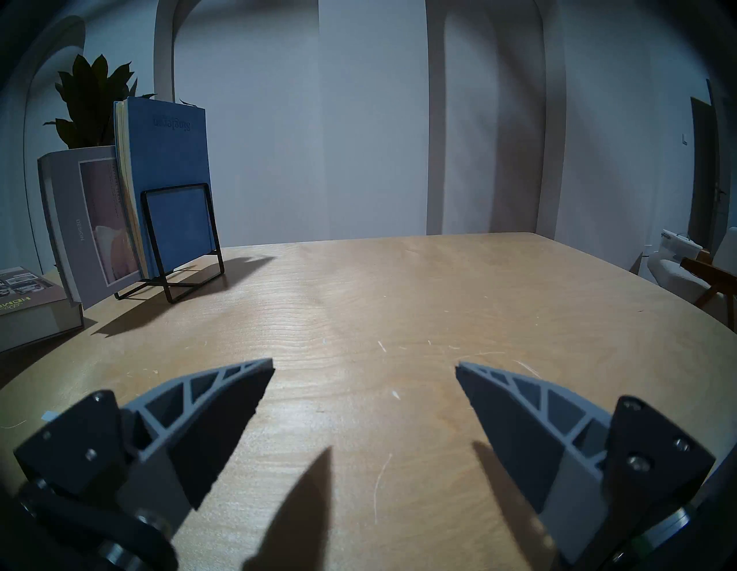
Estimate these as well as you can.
In terms of distance from the camera, does point (426, 163) exceed point (596, 296)? (yes/no) -> yes
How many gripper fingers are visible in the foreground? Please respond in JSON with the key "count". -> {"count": 2}
Checking: how far is the thin blue book located at (171, 168) from my camera right now? -> approx. 32.2 cm
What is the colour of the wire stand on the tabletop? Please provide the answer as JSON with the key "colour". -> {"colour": "black"}
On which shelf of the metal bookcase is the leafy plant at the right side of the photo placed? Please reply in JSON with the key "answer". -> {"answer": "The leafy plant is at the left side of the photo, behind the books, and no metal bookcase is visible."}
